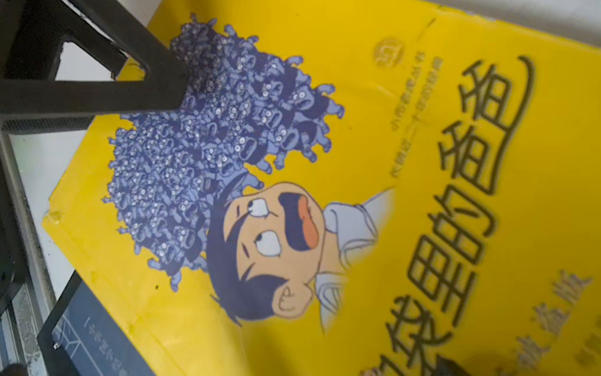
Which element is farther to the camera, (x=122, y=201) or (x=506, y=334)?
(x=122, y=201)

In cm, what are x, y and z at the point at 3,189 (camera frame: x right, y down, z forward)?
(-23.9, 0.2, 27.9)

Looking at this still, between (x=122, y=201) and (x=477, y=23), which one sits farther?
(x=122, y=201)

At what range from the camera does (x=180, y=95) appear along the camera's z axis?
0.151 m

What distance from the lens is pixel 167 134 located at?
158 mm

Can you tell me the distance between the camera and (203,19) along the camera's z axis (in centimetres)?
16.2

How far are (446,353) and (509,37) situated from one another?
0.255ft

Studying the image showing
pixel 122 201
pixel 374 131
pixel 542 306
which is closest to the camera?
pixel 542 306

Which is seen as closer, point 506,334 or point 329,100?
point 506,334

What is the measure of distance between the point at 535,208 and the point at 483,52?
40 millimetres

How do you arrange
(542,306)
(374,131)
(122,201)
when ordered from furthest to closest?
(122,201) → (374,131) → (542,306)

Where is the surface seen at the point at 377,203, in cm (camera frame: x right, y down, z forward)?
(2.1, 0.4, 12.2)

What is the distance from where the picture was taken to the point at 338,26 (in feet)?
0.447

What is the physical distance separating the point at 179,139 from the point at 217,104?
0.021 metres

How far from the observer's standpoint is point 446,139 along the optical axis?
11.8cm

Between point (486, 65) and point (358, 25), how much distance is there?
39 millimetres

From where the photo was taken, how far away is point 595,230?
10.4 centimetres

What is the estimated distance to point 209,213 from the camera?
0.472ft

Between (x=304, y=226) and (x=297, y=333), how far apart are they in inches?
1.18

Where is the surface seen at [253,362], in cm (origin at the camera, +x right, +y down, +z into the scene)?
(-1.6, 5.1, 12.9)

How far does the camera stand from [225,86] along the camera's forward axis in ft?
0.494

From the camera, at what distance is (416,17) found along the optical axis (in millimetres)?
126

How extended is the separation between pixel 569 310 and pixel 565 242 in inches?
0.55
